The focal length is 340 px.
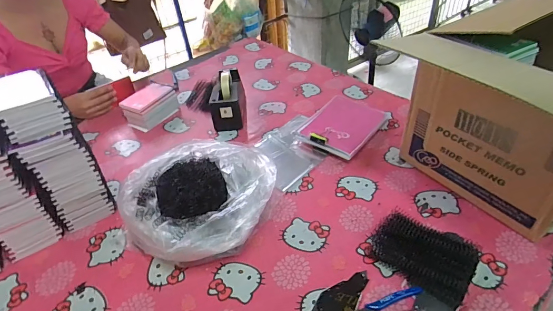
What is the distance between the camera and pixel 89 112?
3.232ft

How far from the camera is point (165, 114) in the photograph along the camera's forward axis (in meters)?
0.990

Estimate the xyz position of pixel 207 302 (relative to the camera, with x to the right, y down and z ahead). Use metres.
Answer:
(-0.113, 0.242, 0.558)

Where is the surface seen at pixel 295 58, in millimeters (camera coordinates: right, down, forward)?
(71, -359, 1259)

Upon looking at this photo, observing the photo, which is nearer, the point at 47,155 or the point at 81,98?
the point at 47,155

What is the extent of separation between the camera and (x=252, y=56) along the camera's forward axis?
4.210 feet

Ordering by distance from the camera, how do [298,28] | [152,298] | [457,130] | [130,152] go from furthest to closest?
[298,28]
[130,152]
[457,130]
[152,298]

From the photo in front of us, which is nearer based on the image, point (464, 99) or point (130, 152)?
point (464, 99)

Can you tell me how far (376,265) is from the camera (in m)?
0.585

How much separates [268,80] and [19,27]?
0.791 m

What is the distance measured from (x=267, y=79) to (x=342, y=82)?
0.246 m

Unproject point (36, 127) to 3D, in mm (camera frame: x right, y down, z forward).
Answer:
(-392, -46, 553)

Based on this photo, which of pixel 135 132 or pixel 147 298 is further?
pixel 135 132

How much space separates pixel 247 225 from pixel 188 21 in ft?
5.180

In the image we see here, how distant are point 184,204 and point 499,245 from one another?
566 millimetres

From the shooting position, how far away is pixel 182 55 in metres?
1.898

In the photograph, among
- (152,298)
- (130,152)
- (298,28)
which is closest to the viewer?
(152,298)

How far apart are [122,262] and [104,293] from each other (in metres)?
0.062

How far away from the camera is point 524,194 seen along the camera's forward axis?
0.569 m

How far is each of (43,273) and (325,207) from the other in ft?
1.782

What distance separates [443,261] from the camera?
0.549m

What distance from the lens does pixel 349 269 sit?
0.585 m

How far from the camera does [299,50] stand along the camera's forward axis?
228.9 cm
